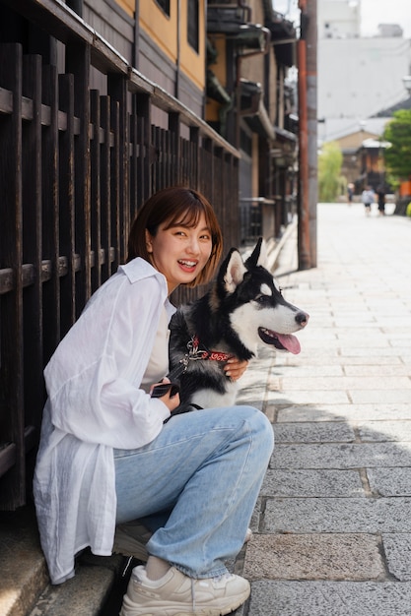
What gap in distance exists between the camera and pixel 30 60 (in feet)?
11.1

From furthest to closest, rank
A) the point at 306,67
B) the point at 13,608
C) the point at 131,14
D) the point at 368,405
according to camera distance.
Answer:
the point at 306,67 → the point at 131,14 → the point at 368,405 → the point at 13,608

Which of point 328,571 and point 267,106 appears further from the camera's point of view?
point 267,106

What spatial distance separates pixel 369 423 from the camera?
6.09 m

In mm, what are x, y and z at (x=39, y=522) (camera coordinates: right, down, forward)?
(-569, 737, 3225)

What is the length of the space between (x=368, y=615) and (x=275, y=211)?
29433 millimetres

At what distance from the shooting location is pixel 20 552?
3.30 metres

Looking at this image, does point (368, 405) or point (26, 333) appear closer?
point (26, 333)

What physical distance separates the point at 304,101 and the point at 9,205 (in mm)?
15474

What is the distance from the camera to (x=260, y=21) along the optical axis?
28797mm

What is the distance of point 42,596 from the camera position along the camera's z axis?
324cm

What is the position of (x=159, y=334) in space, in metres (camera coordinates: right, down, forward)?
(-0.17, 0.10, 3.46)

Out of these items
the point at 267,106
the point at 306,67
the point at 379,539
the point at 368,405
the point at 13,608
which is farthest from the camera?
the point at 267,106

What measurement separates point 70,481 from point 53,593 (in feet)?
1.59

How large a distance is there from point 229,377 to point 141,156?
2036 mm

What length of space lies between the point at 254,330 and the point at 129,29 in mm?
6155

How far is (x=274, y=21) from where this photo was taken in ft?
97.3

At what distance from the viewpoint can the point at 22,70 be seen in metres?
3.34

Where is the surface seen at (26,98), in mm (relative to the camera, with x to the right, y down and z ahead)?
(-641, -749, 3352)

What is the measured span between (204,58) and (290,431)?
1201 cm

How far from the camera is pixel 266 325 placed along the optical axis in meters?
4.60

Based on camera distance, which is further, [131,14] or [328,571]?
[131,14]

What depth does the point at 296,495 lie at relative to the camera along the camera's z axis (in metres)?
4.68
